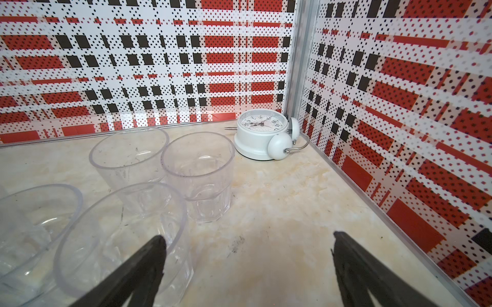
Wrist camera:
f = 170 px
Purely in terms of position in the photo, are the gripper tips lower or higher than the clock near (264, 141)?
lower
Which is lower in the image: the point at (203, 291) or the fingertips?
the point at (203, 291)
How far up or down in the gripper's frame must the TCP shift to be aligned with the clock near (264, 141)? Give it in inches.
1.5 in down
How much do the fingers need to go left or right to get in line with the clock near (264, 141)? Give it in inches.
1.1 in right
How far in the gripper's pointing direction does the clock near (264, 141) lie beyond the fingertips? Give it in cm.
22.8 cm
